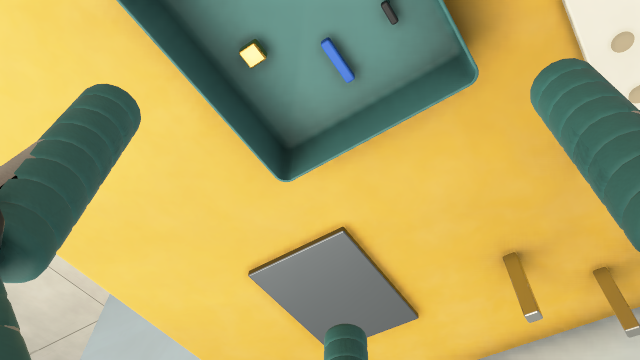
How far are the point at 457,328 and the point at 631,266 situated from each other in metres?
0.19

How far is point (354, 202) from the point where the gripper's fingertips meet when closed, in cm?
34.3

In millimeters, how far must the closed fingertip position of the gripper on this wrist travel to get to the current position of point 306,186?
332

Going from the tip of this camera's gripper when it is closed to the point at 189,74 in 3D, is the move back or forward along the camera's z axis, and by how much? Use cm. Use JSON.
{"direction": "forward", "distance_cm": 21.5}

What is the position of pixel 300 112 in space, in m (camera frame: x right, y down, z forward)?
(-0.016, -0.056, 0.411)

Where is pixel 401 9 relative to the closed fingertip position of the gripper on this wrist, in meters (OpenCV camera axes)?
(0.054, -0.127, 0.229)

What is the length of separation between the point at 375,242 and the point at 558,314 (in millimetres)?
239

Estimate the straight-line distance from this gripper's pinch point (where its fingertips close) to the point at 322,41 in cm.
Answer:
26.1

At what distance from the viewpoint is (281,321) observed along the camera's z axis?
58.2cm

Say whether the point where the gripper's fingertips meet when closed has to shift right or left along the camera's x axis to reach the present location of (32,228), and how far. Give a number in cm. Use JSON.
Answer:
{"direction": "left", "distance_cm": 4.8}

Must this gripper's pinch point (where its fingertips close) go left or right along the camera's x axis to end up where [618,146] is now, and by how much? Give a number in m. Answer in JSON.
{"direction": "right", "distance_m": 0.043}

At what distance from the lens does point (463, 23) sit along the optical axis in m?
0.37

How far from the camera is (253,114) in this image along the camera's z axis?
406 mm

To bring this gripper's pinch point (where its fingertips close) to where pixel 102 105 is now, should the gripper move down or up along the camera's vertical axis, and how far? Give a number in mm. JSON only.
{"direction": "up", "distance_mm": 19}

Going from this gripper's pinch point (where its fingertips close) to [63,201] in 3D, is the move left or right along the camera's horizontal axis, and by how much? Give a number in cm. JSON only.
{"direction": "left", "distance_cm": 4.7}

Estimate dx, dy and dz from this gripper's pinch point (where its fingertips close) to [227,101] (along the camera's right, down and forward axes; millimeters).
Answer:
(-74, -63, 247)

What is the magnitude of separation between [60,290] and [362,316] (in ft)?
5.20

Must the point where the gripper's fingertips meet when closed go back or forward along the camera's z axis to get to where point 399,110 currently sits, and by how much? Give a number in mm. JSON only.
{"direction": "forward", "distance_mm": 240}

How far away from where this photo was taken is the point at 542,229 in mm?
486

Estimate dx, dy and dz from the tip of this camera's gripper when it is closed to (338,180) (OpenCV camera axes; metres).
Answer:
(0.013, -0.004, 0.326)
